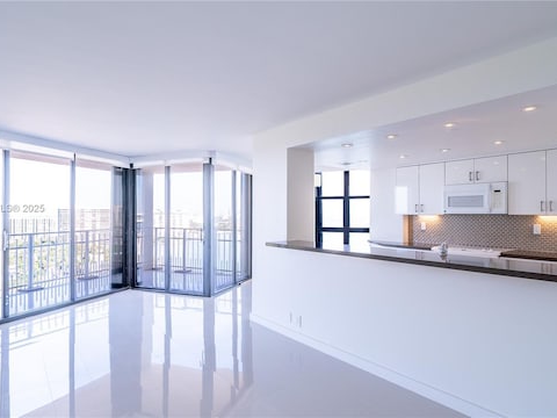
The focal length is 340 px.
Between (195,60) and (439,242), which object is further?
(439,242)

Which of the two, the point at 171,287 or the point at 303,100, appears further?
the point at 171,287

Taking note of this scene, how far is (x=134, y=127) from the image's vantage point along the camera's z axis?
400cm

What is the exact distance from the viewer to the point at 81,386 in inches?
107

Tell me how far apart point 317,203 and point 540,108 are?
4850 millimetres

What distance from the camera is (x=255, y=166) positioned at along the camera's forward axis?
14.5 ft

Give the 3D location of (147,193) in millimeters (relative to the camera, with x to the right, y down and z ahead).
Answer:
(-2432, -292, 6171)

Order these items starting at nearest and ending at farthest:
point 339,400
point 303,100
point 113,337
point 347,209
1. point 339,400
2. point 303,100
3. point 113,337
4. point 347,209

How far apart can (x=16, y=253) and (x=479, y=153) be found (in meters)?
6.52

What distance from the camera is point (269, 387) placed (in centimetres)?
275

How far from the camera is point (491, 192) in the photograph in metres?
4.61

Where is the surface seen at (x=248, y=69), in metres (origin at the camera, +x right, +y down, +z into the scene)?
(-0.21, -1.00, 2.39)

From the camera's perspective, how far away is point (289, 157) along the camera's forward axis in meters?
4.02

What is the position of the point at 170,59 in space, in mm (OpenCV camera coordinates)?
(-726, -995, 2222)

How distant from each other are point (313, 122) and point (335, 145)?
422mm

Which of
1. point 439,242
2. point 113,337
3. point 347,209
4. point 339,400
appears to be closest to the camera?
point 339,400

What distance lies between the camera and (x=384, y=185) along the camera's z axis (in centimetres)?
587

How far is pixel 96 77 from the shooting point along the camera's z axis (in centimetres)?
248

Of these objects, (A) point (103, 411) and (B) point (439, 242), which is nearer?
(A) point (103, 411)

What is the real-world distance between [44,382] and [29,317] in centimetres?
225

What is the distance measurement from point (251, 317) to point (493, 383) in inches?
111

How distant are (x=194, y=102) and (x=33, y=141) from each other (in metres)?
2.89

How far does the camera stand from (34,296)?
4.82 meters
